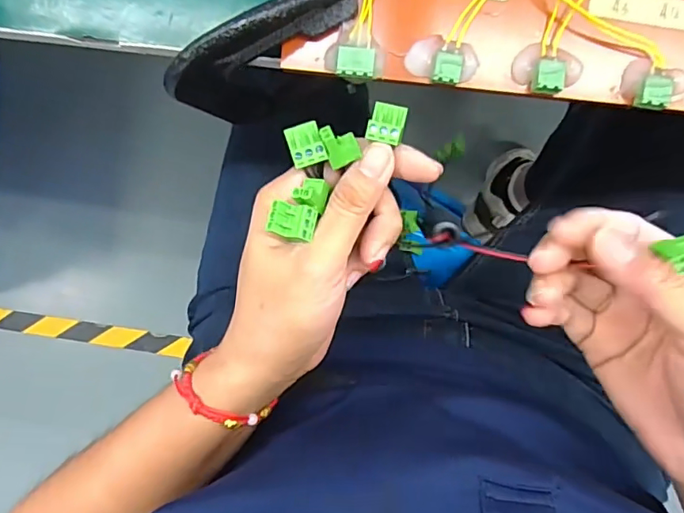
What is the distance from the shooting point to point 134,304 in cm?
111.6

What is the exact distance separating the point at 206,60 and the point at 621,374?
0.25m

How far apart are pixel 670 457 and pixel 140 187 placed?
101.3 cm

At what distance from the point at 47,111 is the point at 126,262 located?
0.34 metres

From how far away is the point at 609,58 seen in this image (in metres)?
0.23

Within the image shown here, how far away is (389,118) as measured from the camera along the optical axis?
233 millimetres

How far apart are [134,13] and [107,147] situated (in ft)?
2.73

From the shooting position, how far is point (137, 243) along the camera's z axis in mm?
1084

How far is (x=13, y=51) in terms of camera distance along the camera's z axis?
35.25 inches

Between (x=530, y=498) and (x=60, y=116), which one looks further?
(x=60, y=116)

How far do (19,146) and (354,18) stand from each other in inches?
38.36

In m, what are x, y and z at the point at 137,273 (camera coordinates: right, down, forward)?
(-0.444, 0.036, 1.103)

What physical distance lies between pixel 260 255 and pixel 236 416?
8.9cm

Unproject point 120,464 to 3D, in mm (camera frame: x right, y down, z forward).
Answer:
(-118, 110, 277)

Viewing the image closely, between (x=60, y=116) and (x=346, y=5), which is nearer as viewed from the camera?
(x=346, y=5)

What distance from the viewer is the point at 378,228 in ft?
0.82

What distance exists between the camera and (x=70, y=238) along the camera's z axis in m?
1.06

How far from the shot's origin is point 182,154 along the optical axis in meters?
1.05

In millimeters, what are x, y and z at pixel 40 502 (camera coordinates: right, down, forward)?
(-172, 140, 298)

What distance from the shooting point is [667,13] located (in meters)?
0.22

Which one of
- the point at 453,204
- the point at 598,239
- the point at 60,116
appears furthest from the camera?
the point at 60,116

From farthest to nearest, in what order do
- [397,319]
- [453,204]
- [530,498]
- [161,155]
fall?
1. [161,155]
2. [453,204]
3. [397,319]
4. [530,498]

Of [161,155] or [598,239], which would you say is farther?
[161,155]
